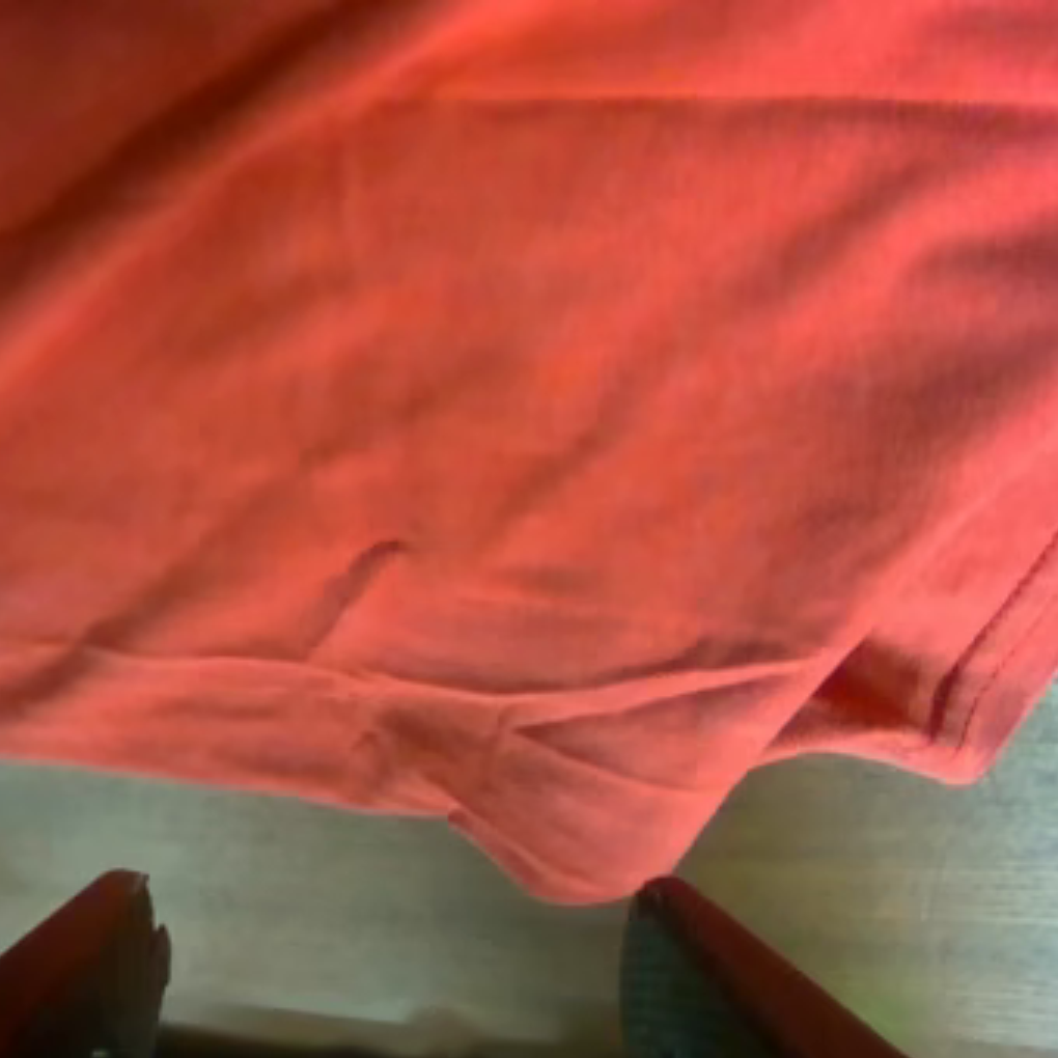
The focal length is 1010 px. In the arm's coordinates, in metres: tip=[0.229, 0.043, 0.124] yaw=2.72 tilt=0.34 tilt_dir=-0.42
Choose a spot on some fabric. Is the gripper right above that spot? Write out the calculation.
Fabric: at (493, 415)
Spot straight below the gripper: (603, 487)
Gap right in the image ≈ -0.024 m
Gap up in the image ≈ 0.011 m
Image right, in the arm's axes = (cos(yaw), sin(yaw)) = (cos(2.72), sin(2.72)) = (-0.912, 0.409)
Image up, in the arm's axes = (-sin(yaw), cos(yaw)) = (-0.409, -0.912)
Move = gap right × image right + gap up × image up = -0.024 × (-0.912, 0.409) + 0.011 × (-0.409, -0.912) = (0.017, -0.020) m
Target = tip + move = (0.229, 0.043) + (0.017, -0.020) = (0.246, 0.023) m
Distance to move = √(0.017² + (-0.020)²) = 0.026 m
Lined up (within 0.02 m)? 0.026 ≥ 0.02, so no
